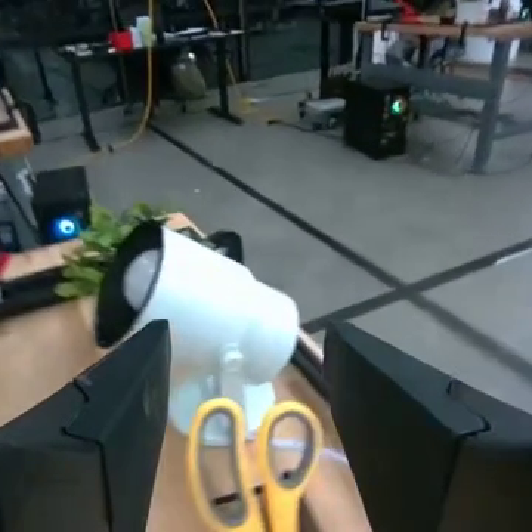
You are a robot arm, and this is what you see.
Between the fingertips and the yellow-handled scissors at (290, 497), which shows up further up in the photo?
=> The fingertips.
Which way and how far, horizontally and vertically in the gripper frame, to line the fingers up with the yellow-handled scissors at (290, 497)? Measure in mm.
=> 33 millimeters to the right; 161 millimeters down.
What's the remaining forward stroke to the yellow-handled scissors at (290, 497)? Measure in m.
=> About 0.107 meters.
